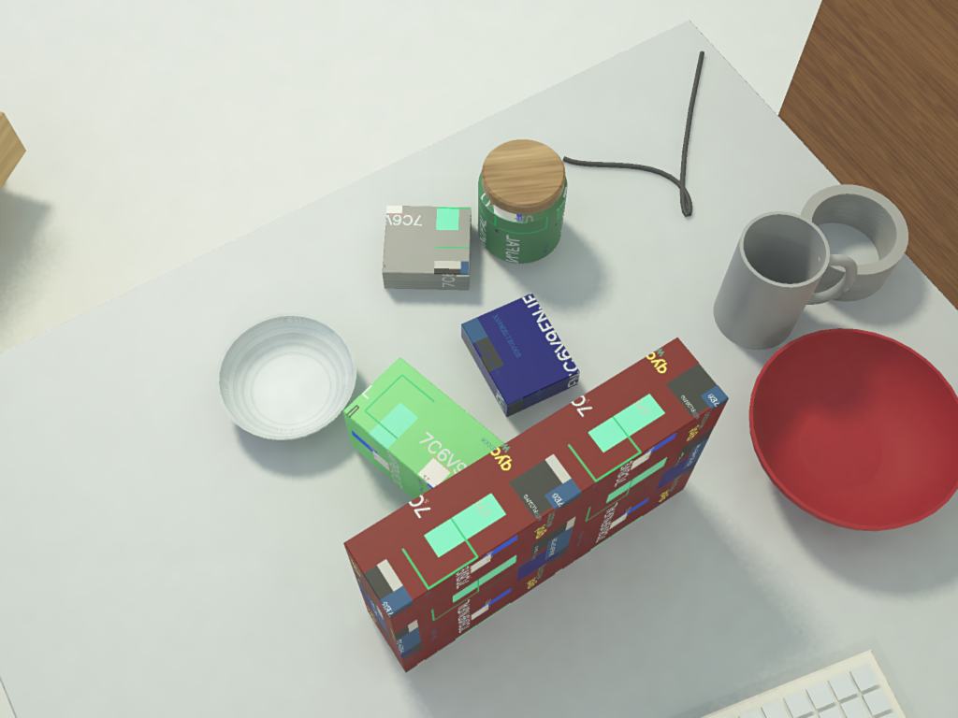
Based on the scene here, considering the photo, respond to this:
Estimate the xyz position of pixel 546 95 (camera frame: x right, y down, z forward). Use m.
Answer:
(0.069, -0.268, 1.115)

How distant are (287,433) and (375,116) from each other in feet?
4.303

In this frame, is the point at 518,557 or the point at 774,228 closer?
the point at 518,557

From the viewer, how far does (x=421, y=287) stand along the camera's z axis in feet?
3.309

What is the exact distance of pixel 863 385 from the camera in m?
0.955

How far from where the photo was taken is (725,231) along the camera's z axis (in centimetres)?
104.2

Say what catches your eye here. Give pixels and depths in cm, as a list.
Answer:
- box (427, 248): 99.8 cm

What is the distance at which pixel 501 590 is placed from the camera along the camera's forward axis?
0.823 m

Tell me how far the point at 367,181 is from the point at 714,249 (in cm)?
33.9

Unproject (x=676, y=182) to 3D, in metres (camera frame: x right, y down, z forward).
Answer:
(0.191, -0.171, 1.062)

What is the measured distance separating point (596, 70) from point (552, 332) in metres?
0.326

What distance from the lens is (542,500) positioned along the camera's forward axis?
726 millimetres

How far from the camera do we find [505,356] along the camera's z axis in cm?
95.1

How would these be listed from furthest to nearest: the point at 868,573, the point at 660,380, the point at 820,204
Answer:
the point at 820,204, the point at 868,573, the point at 660,380

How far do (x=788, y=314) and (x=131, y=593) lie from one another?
589 millimetres

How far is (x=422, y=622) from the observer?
0.755 m

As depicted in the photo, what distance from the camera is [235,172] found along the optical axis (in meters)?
2.068

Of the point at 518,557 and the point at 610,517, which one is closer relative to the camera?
the point at 518,557
